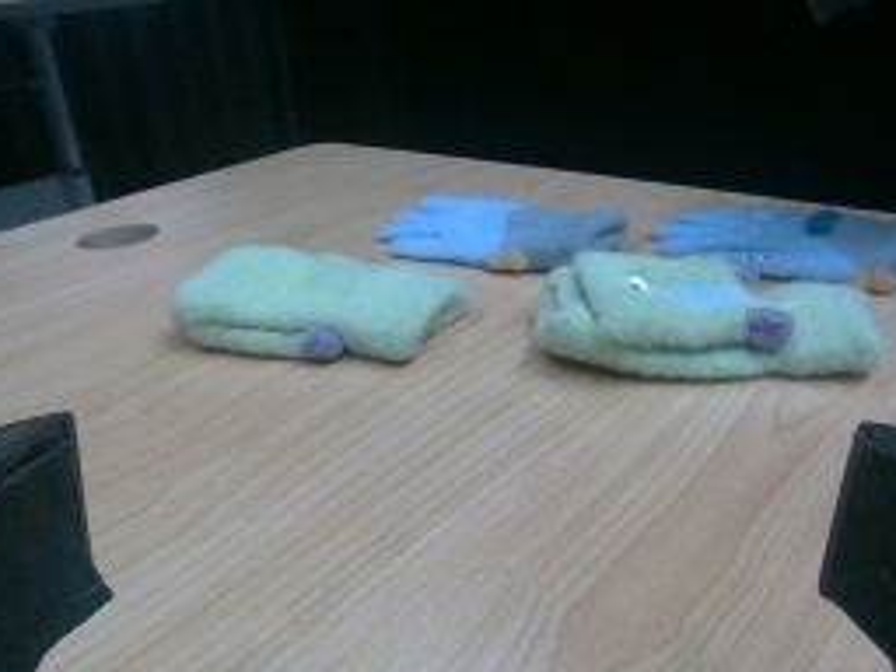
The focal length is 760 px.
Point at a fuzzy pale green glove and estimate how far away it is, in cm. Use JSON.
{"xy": [645, 316], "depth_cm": 25.6}
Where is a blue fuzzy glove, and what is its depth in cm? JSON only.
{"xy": [502, 236], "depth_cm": 38.3}
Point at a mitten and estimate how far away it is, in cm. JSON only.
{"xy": [278, 302], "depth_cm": 30.6}
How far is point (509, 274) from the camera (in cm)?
36.1
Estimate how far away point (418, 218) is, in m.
0.424
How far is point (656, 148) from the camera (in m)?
0.607
